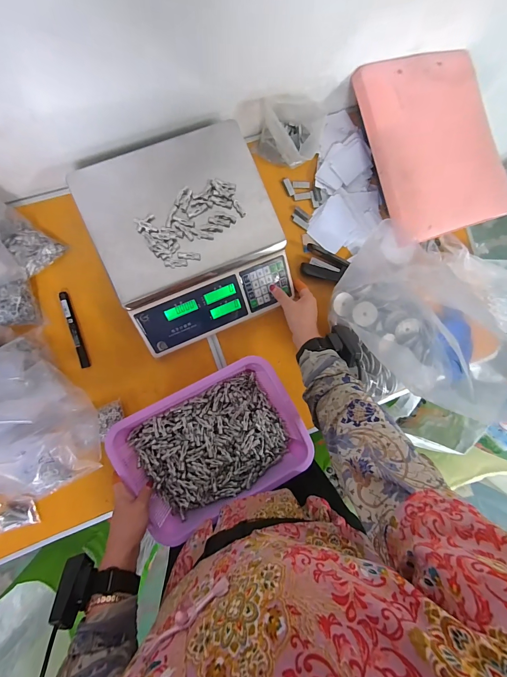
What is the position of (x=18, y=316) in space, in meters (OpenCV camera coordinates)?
(-0.403, -0.037, 0.509)

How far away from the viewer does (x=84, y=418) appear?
0.527 meters

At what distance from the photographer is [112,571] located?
38.1cm

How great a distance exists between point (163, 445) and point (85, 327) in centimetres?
26.0

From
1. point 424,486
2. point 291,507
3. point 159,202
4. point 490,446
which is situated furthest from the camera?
point 490,446

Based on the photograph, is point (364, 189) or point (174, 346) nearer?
point (174, 346)

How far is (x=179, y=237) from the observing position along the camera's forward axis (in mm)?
471

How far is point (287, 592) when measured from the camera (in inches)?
8.22

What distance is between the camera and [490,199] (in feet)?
1.847

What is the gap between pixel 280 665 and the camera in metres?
0.178

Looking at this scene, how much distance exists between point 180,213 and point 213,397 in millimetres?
320

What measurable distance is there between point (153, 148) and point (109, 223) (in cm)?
13.7

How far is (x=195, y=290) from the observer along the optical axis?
0.502m

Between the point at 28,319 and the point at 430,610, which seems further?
the point at 28,319

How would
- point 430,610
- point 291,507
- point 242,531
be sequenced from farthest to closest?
point 291,507 > point 242,531 > point 430,610

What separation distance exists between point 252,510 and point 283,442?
0.508 ft

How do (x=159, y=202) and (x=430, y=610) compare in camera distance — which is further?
(x=159, y=202)

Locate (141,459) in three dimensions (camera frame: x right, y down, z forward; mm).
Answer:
(-194, 208, 514)

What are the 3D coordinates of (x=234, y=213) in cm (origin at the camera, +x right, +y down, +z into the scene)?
(-3.2, -20.4, 48.6)

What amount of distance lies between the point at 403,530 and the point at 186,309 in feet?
1.379

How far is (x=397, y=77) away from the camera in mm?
524

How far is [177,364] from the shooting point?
57.3 cm

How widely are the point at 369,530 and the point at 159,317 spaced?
1.367ft
